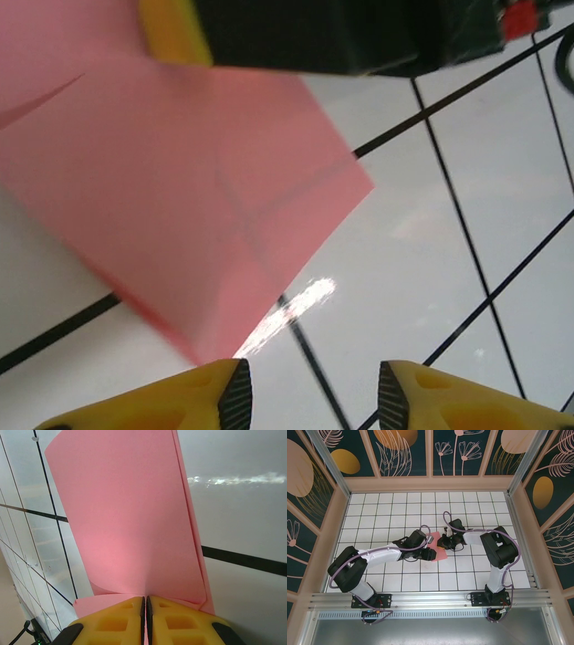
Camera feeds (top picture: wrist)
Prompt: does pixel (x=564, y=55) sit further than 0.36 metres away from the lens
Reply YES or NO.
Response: NO.

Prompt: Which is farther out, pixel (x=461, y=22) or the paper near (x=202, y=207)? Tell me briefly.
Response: Depth comparison of pixel (x=461, y=22) and the paper near (x=202, y=207): the farther is the paper near (x=202, y=207).

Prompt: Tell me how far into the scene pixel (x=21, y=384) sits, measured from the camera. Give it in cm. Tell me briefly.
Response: Seen from the camera, pixel (x=21, y=384) lies at a depth of 11.9 centimetres.

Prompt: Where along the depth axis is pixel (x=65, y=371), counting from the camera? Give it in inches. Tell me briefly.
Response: The estimated depth of pixel (x=65, y=371) from the camera is 4.9 inches.

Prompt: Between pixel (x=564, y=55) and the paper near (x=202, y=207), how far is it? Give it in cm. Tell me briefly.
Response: Going straight from the paper near (x=202, y=207) to pixel (x=564, y=55) covers 24.0 centimetres.

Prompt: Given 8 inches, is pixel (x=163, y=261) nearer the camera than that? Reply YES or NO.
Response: YES.

